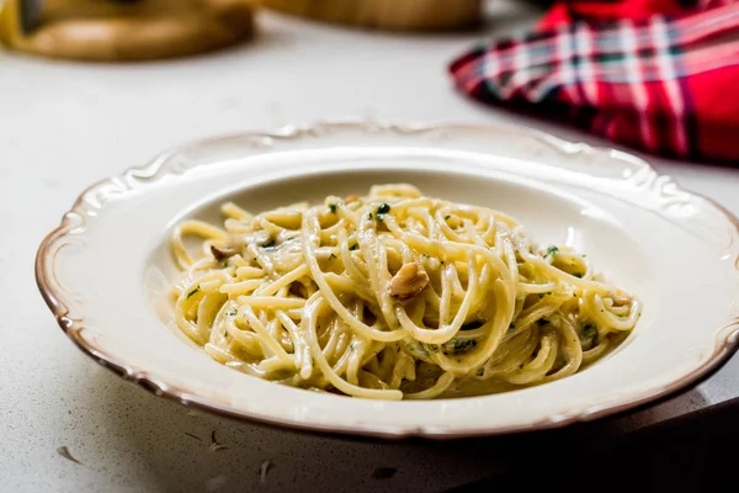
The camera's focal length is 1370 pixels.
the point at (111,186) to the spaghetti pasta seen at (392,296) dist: 12.0 centimeters
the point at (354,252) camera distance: 44.6 centimeters
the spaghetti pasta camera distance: 42.6 centimeters
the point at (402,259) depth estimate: 44.1 centimeters
